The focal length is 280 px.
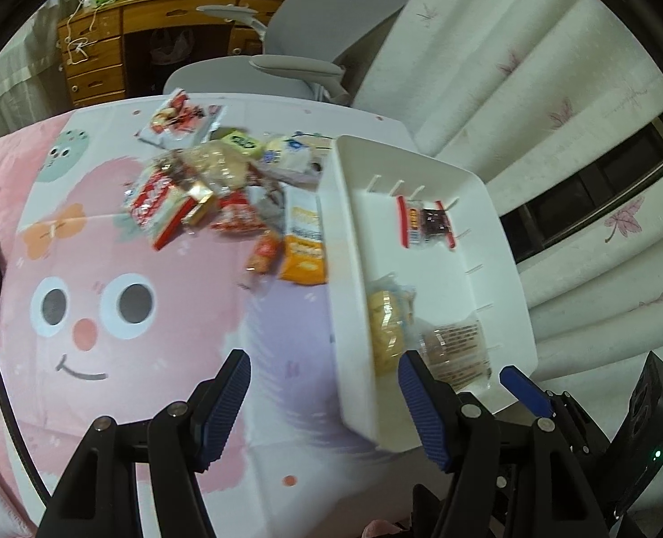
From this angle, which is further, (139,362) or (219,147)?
(219,147)

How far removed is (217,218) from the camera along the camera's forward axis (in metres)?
0.266

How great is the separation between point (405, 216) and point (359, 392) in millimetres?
252

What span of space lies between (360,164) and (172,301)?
0.268 metres

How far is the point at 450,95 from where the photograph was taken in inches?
15.39

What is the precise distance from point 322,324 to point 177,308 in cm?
14.9

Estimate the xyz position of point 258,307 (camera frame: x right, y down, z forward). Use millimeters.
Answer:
(-73, 38, 267)

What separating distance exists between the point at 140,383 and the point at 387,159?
0.373 m

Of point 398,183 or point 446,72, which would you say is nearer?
point 398,183

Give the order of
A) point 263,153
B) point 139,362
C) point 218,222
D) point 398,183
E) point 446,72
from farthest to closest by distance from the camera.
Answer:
point 446,72 > point 398,183 > point 263,153 > point 218,222 > point 139,362

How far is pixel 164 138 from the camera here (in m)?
0.283

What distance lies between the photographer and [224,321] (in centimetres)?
25.0

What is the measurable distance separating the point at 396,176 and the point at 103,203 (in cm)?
38.3

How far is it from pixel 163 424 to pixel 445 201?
44.8 centimetres

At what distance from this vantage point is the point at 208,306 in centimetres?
25.0

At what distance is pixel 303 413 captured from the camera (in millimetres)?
240

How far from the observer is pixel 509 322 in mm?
308

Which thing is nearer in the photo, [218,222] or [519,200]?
[218,222]

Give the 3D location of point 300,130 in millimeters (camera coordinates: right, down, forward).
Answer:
(-47, -217, 394)

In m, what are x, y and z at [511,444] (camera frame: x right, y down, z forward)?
(0.058, 0.054, 0.061)

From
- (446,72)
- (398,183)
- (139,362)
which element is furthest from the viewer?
(446,72)

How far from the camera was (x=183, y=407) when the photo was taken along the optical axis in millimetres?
71

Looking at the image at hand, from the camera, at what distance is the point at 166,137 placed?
0.282 meters
